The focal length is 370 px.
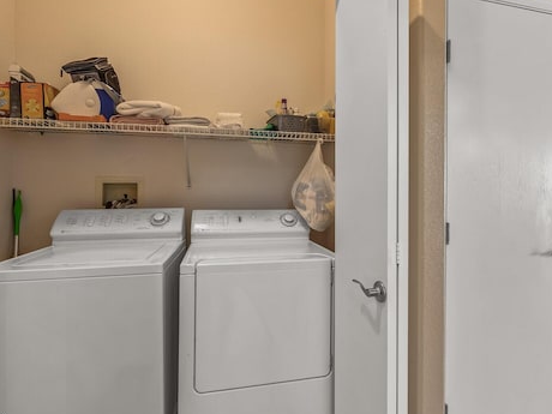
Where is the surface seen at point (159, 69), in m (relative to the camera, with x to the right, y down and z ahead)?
(-0.72, -0.86, 2.34)

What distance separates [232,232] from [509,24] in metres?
1.72

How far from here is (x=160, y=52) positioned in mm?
2333

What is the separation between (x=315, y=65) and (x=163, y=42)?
0.99 metres

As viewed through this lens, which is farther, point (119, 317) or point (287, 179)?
point (287, 179)

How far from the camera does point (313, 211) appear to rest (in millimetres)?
2124

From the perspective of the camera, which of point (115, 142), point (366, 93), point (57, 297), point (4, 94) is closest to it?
point (366, 93)

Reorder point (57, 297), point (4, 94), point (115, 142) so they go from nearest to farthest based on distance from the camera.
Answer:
point (57, 297)
point (4, 94)
point (115, 142)

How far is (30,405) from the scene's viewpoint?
1.56m

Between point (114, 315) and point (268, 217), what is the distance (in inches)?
37.2

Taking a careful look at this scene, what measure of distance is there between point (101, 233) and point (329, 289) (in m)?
1.23

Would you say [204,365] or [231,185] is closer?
[204,365]

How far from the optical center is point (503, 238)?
1.67m

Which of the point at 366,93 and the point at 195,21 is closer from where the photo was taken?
the point at 366,93

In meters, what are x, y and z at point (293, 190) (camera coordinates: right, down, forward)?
(0.11, -0.10, 2.24)

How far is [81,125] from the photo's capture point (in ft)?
6.46

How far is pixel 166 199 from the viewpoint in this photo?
2.38m

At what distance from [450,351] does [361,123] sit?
110 cm

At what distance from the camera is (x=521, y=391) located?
1.72 meters

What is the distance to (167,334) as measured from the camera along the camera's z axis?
67.6 inches

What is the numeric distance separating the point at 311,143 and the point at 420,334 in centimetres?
143

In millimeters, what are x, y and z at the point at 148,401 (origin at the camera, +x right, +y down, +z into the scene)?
(-519, 797, 1633)

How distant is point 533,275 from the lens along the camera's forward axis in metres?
1.72
